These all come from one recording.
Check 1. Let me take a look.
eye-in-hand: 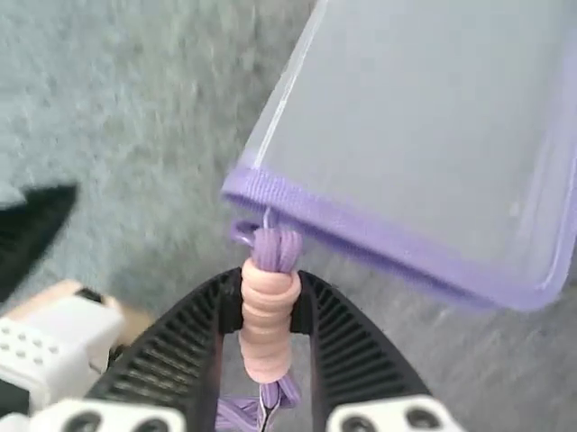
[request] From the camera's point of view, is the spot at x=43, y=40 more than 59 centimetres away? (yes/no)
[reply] no
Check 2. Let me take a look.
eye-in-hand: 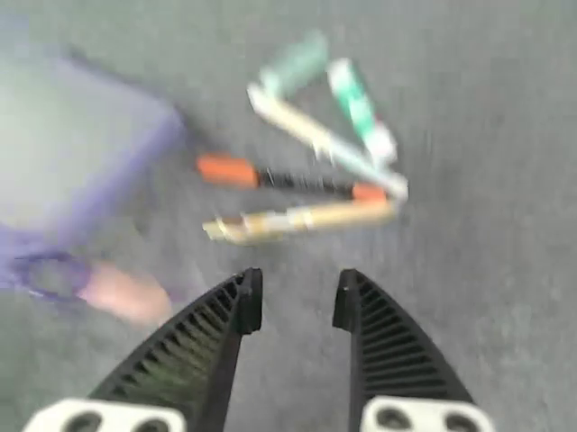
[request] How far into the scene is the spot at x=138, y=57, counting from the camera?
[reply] 34.6 centimetres
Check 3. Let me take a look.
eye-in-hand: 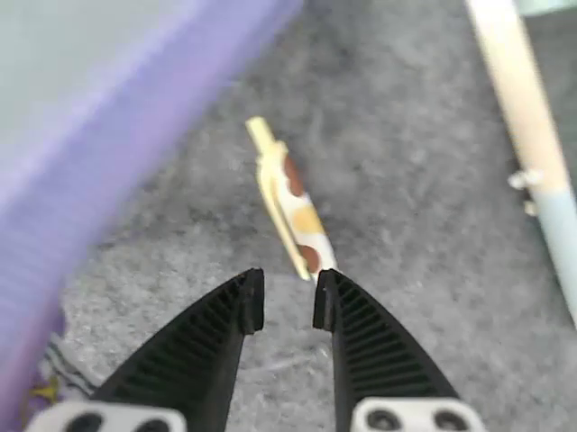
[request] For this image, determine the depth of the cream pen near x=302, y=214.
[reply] 14.7 centimetres
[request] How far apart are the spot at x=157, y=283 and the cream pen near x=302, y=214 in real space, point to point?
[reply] 6.1 centimetres
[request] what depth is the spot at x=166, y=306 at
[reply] 15.7 centimetres
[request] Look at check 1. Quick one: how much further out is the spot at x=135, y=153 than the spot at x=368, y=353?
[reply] 16.4 centimetres
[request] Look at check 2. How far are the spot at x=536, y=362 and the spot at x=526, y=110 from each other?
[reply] 21.0 centimetres
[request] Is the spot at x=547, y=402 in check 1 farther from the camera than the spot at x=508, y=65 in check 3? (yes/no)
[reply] yes
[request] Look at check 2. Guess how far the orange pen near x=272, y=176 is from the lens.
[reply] 32.6 centimetres
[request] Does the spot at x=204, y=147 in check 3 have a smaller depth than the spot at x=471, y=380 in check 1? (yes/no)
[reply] yes
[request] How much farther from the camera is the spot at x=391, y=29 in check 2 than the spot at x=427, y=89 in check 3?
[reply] 23.0 centimetres
